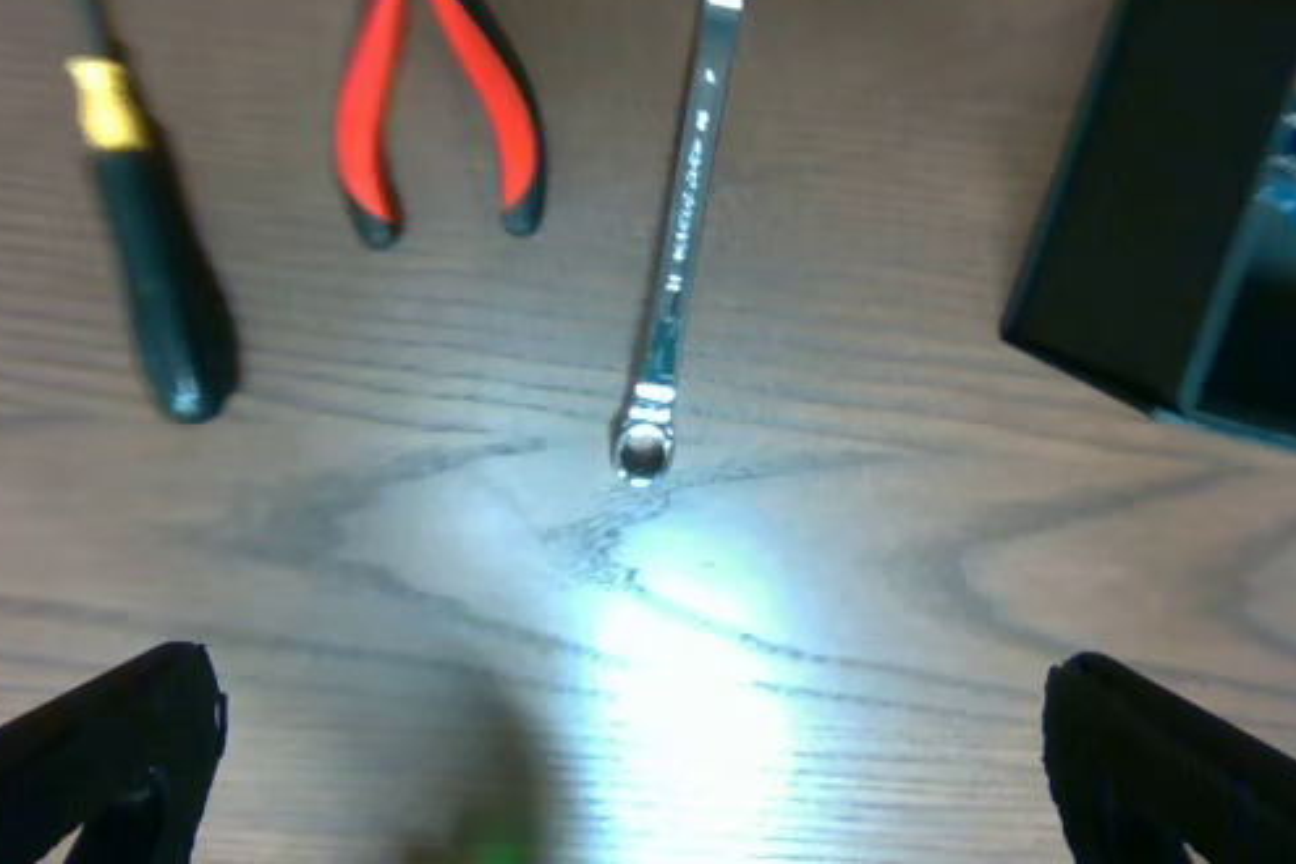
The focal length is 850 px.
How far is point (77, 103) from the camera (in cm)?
23.1
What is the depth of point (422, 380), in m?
0.254
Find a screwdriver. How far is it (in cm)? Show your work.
Position in the image: (179, 312)
Opposite edges: (96, 179), (172, 161)
Apparent size = sqrt((172 - 96)**2 + (179 - 161)**2) = 78 px
Actual size ~ 2.1 cm
Depth = focal length * actual size / apparent size = 850 * 2.1 / 78 = 22.9 cm
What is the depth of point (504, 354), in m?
0.252
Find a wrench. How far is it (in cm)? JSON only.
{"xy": [645, 435], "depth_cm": 25.7}
